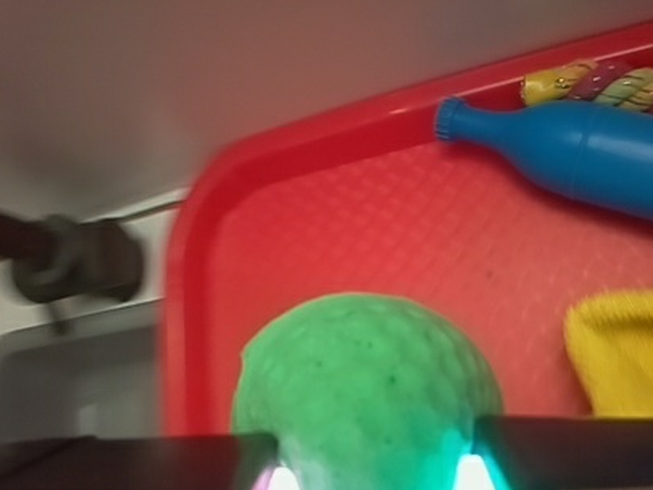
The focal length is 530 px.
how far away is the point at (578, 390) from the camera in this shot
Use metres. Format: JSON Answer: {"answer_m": 0.172}
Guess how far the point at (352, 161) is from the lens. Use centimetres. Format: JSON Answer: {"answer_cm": 22.8}
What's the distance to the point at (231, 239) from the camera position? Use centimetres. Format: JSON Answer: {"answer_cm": 24.6}
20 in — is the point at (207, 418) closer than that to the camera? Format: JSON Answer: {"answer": true}
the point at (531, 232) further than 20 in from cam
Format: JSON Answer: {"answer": false}
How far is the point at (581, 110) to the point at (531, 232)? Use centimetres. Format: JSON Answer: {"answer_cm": 4.5}
